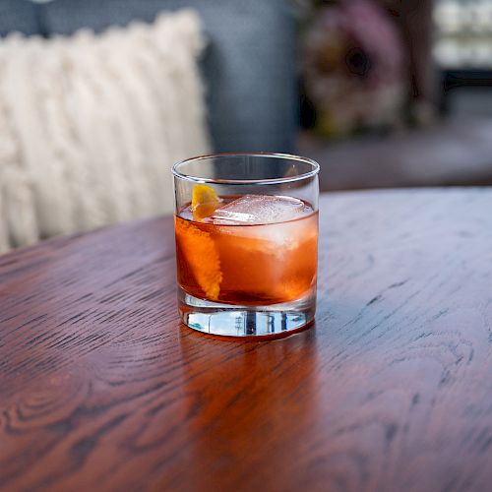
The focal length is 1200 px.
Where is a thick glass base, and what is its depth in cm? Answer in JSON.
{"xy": [245, 317], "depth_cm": 65.9}
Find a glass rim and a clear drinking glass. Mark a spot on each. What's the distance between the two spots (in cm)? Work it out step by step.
Glass rim: pixel (247, 181), depth ≈ 64.0 cm
Clear drinking glass: pixel (247, 243), depth ≈ 65.3 cm
Gap across the image ≈ 3.3 cm
Depth gap = 65.3 − 64.0 = 1.3 cm
Total distance = √(gap across the image² + depth gap²) = √(3.3² + 1.3²) = 3.5 cm
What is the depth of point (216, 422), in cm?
57.9
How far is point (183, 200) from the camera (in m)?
0.679
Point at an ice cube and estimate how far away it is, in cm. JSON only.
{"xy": [259, 211], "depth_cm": 66.4}
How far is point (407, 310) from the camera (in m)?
0.706
